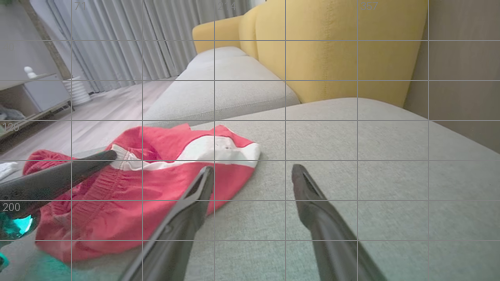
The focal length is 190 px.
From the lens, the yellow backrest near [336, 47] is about 49.9cm away.
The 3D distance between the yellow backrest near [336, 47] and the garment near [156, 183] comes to 54.5cm.
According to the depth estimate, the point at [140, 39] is 301.2cm from the camera.
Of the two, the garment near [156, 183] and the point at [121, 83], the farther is the point at [121, 83].
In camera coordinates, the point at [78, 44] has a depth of 289.9cm.
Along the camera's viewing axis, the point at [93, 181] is 17.0cm out.
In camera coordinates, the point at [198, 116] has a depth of 61.8cm.
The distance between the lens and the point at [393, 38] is 48.7cm.
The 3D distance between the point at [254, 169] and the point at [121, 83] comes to 398.4cm.
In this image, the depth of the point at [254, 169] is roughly 23.7cm.
